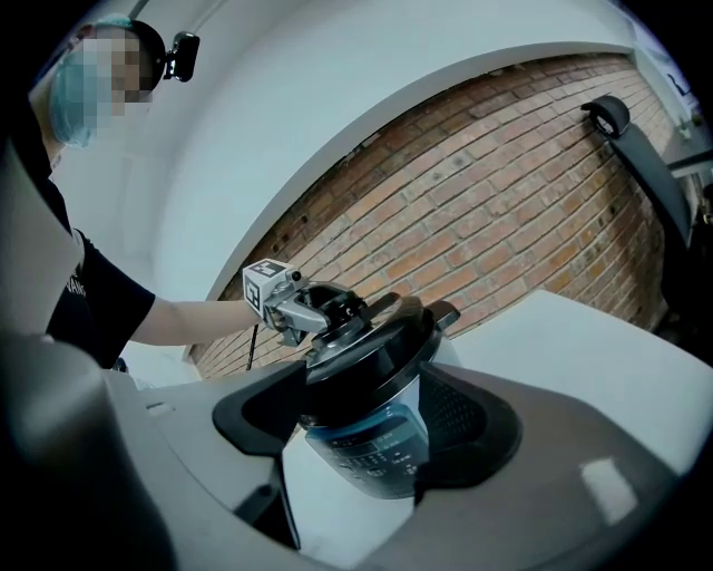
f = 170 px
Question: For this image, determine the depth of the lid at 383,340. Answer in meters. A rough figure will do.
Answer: 0.15m, roughly.

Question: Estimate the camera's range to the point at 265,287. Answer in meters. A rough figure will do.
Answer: That's 0.25m.

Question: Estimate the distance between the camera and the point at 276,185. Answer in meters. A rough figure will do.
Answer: 0.46m from the camera.

